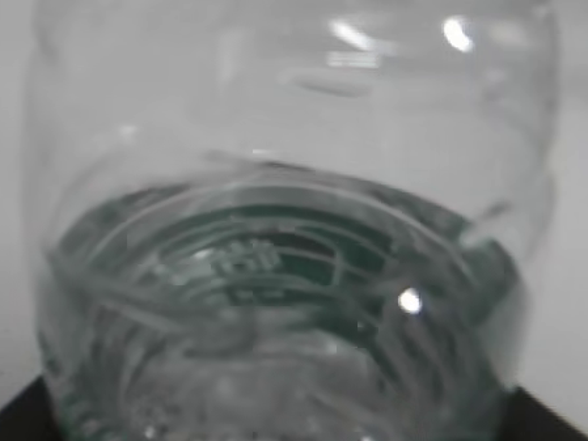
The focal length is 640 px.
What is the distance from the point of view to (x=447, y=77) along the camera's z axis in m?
0.36

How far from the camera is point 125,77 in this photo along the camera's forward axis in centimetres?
33.1

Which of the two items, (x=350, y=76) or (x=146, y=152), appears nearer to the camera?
(x=146, y=152)

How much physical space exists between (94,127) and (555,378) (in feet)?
0.70

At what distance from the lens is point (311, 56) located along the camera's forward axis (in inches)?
14.65

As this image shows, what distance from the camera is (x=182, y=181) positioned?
25.7 cm

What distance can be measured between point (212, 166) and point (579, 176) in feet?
0.51

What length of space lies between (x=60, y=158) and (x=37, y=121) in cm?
4.0

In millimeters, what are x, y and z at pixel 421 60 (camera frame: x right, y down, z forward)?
(74, -93, 377)

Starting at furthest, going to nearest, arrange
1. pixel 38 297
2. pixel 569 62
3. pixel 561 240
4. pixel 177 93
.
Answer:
pixel 569 62
pixel 177 93
pixel 561 240
pixel 38 297

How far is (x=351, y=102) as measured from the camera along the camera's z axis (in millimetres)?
330

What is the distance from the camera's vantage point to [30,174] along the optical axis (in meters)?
0.26

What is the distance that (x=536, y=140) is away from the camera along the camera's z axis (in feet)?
1.01

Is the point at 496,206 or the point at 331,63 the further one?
the point at 331,63

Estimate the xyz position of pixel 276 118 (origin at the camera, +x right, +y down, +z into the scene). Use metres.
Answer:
(-0.008, -0.050, 0.312)

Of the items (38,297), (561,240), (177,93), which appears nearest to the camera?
(38,297)

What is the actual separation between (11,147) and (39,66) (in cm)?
8.1

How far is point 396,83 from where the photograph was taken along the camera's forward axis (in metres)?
0.35

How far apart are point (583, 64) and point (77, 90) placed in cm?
29.5

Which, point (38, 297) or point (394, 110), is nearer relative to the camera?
point (38, 297)

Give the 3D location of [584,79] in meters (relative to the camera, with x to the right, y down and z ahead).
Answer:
(0.165, -0.081, 0.377)

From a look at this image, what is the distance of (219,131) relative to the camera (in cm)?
29.8

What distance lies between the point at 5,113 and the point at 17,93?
23 mm
